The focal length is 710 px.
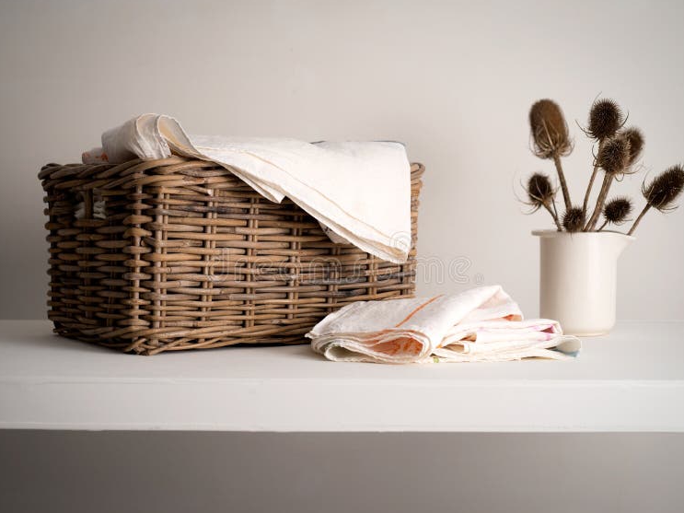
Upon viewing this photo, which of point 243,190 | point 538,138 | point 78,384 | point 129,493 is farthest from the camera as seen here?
point 129,493

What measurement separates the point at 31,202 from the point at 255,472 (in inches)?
24.2

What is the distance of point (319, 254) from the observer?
0.84m

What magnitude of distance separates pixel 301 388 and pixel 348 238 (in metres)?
0.22

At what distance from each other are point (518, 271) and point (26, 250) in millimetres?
877

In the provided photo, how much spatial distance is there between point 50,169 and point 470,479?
855 mm

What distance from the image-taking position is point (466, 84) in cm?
127

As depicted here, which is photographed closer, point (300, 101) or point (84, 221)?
point (84, 221)

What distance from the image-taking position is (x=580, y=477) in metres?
1.26

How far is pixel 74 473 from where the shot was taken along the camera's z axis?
123 cm

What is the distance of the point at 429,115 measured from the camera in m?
1.28

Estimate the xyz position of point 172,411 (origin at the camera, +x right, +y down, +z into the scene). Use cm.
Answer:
(-15, 14, 62)

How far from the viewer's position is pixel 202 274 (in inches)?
30.0

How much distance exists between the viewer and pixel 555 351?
796 millimetres

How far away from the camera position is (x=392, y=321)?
76cm

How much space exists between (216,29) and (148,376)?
79 cm

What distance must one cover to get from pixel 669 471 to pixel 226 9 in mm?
1130

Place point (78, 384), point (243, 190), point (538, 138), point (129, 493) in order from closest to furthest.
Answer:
point (78, 384), point (243, 190), point (538, 138), point (129, 493)

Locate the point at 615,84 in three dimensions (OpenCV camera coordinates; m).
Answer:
(0.50, -0.31, 1.28)

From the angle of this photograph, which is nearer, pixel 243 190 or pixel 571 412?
pixel 571 412

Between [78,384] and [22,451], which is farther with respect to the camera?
[22,451]

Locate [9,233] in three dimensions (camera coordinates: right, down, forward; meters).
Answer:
(-0.58, -0.04, 1.24)

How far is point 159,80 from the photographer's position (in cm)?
124
